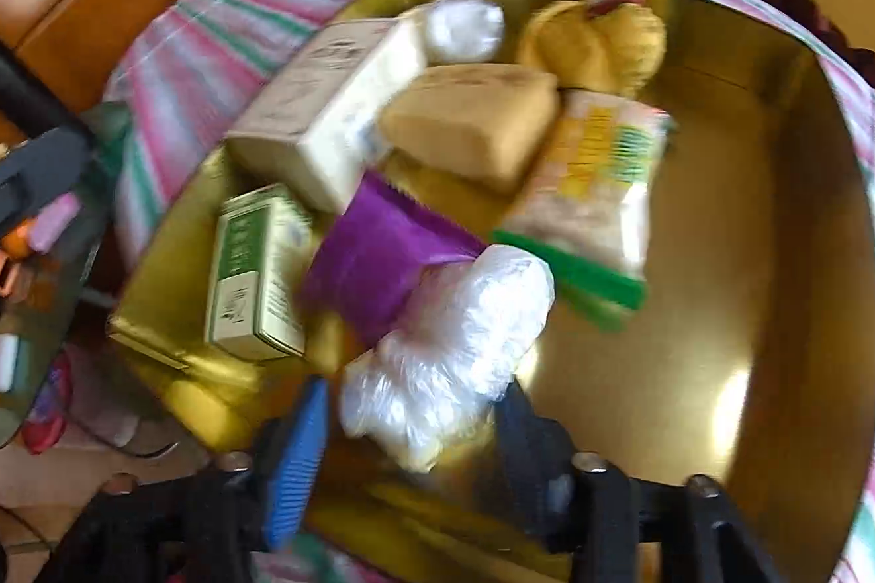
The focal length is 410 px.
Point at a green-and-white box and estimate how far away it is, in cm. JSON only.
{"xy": [262, 250], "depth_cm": 15.5}
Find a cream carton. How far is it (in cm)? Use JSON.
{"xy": [306, 134], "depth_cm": 15.1}
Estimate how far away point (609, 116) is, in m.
0.157
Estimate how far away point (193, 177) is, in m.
0.162
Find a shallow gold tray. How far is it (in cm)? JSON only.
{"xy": [744, 372], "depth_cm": 11.8}
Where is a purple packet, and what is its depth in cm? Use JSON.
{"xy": [372, 256], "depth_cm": 13.5}
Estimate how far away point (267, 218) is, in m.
0.162
